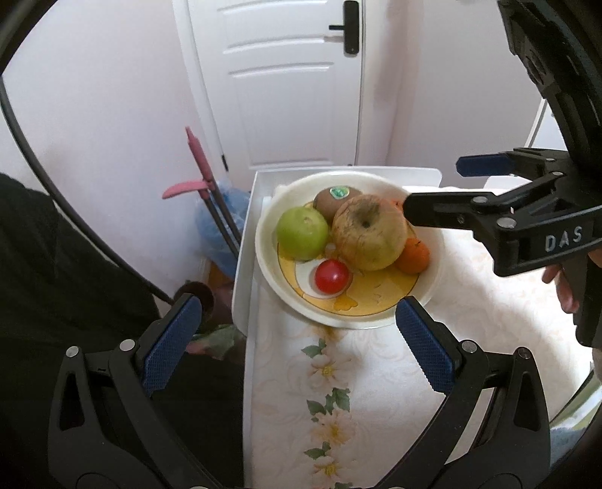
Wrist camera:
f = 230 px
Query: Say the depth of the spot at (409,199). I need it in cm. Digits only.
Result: 11.5
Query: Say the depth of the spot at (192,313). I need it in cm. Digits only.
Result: 9.8
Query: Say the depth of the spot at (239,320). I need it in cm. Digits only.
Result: 18.5
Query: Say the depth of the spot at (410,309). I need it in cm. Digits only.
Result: 9.3
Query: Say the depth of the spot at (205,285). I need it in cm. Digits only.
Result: 79.0
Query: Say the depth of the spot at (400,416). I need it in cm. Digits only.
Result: 13.8
